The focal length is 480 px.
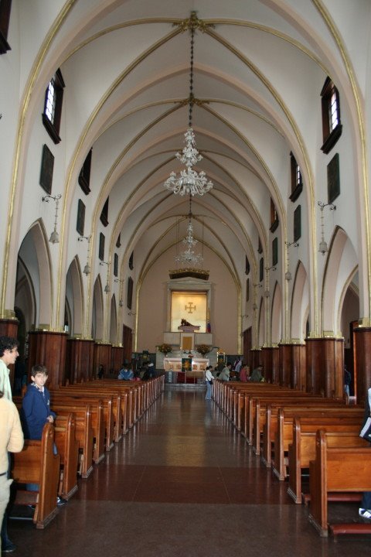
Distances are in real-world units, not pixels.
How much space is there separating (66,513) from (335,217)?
34.5 feet

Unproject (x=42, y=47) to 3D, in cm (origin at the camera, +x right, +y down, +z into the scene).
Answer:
(-324, -525, 1096)

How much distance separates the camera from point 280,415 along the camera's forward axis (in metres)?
7.59

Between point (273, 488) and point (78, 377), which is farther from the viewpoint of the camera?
point (78, 377)

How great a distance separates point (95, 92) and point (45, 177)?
3834 mm

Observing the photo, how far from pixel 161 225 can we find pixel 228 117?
15325 millimetres

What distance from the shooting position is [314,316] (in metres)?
14.9

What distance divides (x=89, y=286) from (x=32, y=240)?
3885 mm

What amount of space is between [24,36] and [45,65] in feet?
2.38

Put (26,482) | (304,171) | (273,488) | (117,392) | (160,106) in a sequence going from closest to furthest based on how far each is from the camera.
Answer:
(26,482), (273,488), (117,392), (304,171), (160,106)

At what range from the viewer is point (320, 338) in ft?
47.8

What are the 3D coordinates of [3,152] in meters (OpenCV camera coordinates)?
(-3.83, -2.64, 10.15)

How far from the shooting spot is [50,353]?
1409 cm

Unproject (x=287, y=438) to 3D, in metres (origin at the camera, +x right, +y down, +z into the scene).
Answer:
(1.62, 2.53, 7.63)

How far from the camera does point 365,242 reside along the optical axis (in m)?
10.6

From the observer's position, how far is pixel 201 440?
10.6 metres

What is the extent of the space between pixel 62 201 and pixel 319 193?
26.2ft

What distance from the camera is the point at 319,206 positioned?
567 inches

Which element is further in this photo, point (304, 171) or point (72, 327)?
point (72, 327)

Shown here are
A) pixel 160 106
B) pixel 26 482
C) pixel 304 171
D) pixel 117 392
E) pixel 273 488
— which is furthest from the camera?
pixel 160 106

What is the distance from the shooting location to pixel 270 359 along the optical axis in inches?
874

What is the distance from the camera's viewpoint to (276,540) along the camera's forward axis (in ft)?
16.4

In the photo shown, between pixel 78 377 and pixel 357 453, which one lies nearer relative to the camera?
pixel 357 453
